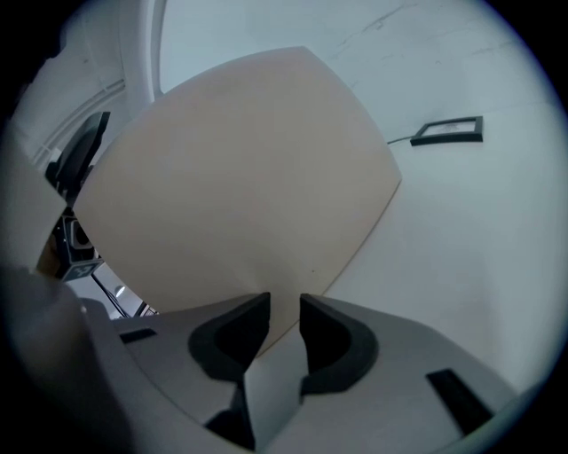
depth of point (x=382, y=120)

25 cm

